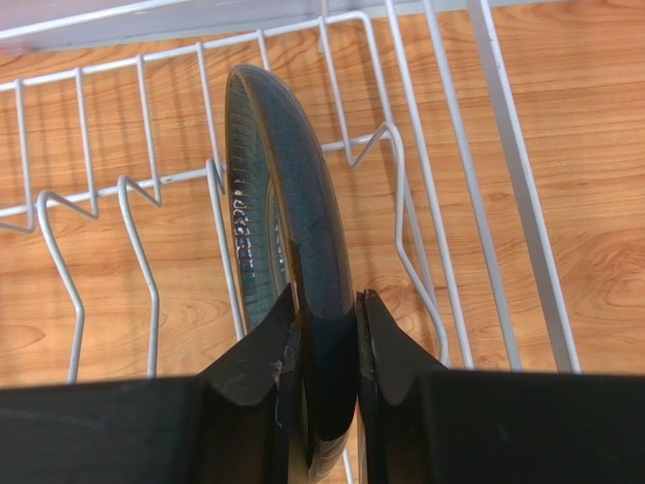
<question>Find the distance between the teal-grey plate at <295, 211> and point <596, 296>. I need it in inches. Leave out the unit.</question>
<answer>7.5</answer>
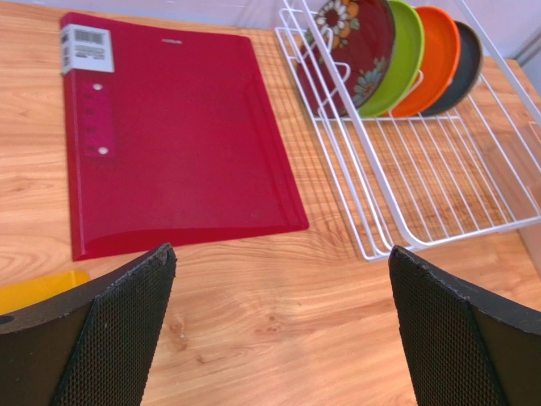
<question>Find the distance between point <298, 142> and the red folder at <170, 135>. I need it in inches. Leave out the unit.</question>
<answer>6.4</answer>
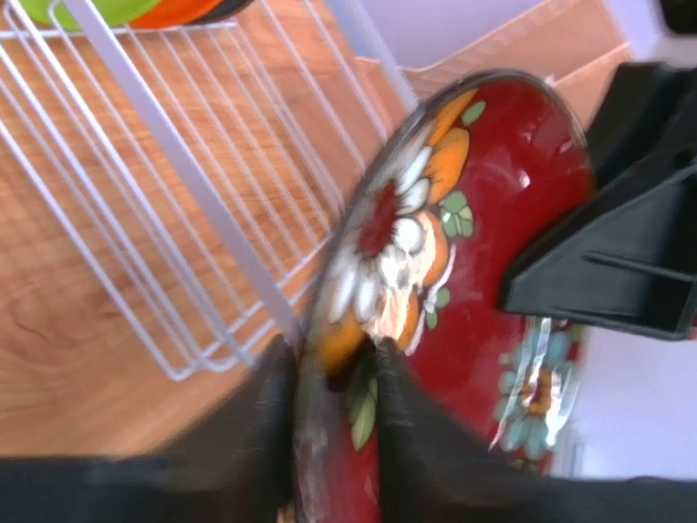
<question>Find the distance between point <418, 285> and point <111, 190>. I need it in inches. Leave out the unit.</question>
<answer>9.6</answer>
